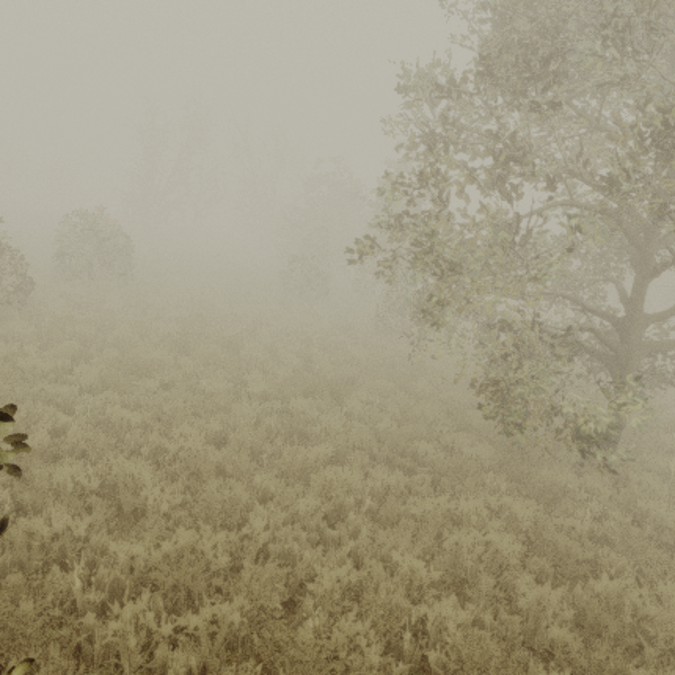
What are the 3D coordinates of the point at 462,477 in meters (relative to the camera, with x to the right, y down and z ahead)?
(1.76, 1.97, 7.77)

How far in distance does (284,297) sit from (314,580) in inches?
586

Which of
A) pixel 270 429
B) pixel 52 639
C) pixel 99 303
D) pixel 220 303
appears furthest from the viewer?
pixel 220 303

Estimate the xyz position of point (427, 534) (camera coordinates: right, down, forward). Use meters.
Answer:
(1.10, 2.44, 6.87)

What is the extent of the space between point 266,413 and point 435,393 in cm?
463

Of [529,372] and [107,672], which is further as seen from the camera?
[529,372]

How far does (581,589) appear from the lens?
695 cm

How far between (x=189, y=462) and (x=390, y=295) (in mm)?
11626

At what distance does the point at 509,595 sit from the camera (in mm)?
6546

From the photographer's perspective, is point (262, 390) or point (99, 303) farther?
point (99, 303)

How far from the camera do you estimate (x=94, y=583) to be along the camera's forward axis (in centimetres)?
501

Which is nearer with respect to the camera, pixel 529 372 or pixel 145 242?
pixel 529 372

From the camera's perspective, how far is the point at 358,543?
6.39 m

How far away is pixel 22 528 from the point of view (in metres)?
4.98

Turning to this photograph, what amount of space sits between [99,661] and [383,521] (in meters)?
3.84

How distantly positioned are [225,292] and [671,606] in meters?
16.9

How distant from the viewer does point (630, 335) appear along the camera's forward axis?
33.0 feet

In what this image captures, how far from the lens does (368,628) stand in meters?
5.05

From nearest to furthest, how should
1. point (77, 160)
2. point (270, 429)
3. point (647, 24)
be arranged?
point (647, 24), point (270, 429), point (77, 160)

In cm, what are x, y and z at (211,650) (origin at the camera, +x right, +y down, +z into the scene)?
(-113, 270, 470)

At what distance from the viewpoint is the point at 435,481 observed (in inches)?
332

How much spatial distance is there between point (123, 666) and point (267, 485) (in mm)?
2899
